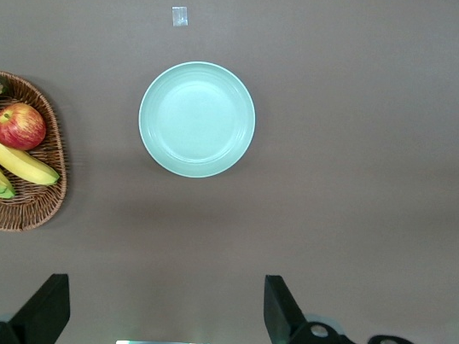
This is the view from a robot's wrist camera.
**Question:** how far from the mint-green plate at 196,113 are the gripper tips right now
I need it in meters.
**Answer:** 0.438 meters.

